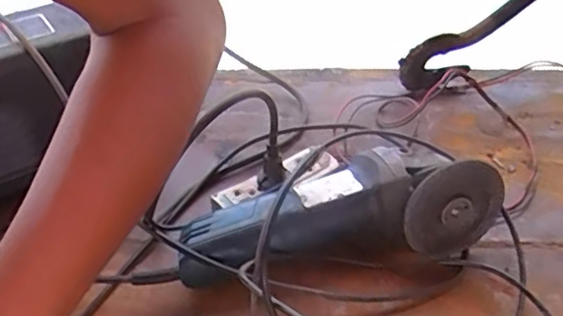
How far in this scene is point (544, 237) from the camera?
0.57m

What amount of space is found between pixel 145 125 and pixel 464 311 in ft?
1.12

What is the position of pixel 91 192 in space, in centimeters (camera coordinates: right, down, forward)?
(-8.6, 1.6, 27.3)

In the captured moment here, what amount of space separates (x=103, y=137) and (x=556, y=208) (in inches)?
19.22

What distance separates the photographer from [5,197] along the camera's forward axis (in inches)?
24.37

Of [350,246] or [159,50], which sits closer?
[159,50]

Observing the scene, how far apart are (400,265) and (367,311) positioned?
0.07 m

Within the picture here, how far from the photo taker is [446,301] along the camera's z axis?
518 mm

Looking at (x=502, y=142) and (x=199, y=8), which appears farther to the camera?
(x=502, y=142)

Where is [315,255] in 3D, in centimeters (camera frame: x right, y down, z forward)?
(3.1, 8.8, 54.2)

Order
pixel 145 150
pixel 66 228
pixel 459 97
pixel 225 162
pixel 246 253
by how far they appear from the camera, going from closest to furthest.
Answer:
pixel 66 228 → pixel 145 150 → pixel 246 253 → pixel 225 162 → pixel 459 97

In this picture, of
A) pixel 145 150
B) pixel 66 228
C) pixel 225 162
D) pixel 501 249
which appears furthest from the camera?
pixel 225 162

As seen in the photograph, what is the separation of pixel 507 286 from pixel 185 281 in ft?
0.91

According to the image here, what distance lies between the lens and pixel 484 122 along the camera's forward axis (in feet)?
2.37

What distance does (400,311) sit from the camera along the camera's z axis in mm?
510

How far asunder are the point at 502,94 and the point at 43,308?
2.290 ft

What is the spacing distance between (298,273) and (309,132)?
21.4 centimetres

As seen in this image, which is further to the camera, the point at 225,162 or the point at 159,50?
the point at 225,162

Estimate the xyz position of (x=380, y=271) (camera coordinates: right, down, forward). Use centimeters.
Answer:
(8.9, 10.2, 54.4)

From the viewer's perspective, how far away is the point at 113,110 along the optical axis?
0.954 feet

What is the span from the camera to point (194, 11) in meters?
0.33

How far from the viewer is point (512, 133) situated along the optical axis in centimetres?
70.5

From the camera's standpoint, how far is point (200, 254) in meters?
0.50
